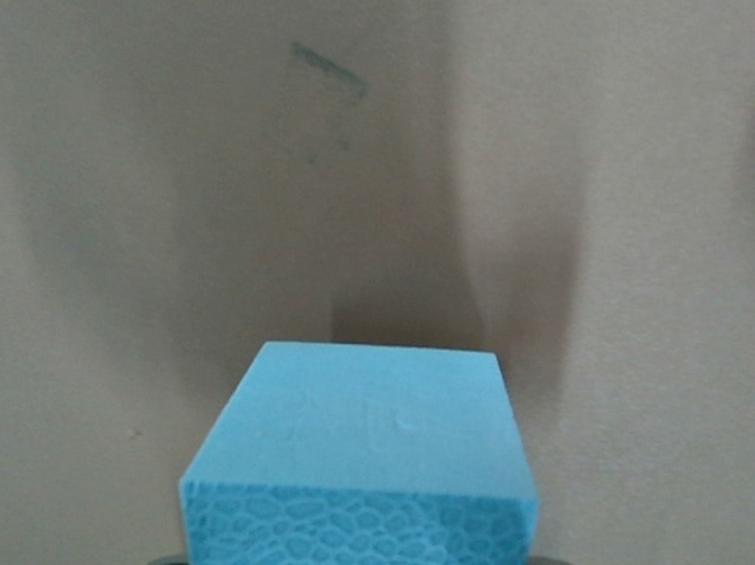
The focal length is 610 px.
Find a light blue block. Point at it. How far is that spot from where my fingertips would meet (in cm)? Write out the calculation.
Where the fingertips would meet: at (370, 547), depth ≈ 16.4 cm
Light blue block: at (360, 500), depth ≈ 9.9 cm
Ahead = object depth - fingertip depth = 9.9 - 16.4 = -6.5 cm
Right of the fingertips ≈ 0.3 cm
Down from the fingertips ≈ -3.3 cm
Distance = sqrt(ahead^2 + right^2 + down^2) = sqrt((-6.5)^2 + 0.3^2 + (-3.3)^2) = 7.3 cm
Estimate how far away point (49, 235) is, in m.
0.163
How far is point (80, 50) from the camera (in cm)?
14.5
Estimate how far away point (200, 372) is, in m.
0.172
